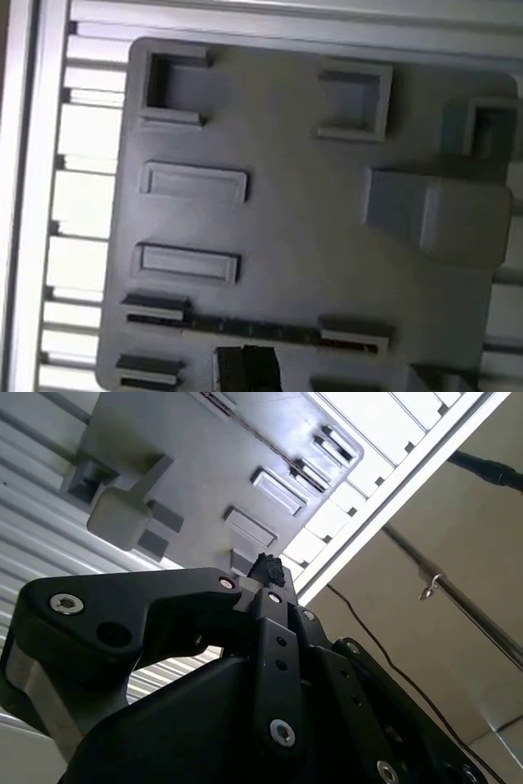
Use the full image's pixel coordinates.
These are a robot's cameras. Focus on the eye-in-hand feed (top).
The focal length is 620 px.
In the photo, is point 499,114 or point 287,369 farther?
point 287,369

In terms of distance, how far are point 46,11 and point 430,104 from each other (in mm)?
228

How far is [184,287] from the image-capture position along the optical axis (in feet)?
1.150

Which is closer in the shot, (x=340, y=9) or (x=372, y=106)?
(x=372, y=106)

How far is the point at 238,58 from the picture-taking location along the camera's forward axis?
1.134ft

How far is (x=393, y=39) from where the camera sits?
355 mm

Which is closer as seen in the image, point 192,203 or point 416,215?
point 416,215

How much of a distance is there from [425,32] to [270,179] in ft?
0.396

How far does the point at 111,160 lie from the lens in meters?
0.355

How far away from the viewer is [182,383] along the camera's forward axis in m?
0.356

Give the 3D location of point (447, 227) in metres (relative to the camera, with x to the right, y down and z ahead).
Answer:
(0.062, 0.011, 0.216)

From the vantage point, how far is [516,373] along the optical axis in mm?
370

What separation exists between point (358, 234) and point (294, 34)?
11.8cm

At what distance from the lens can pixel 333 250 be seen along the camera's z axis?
1.161 feet

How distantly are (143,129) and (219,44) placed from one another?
64mm

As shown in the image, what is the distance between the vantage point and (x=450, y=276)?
359mm

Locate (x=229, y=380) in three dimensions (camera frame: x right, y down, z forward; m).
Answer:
(-0.007, 0.042, 0.140)

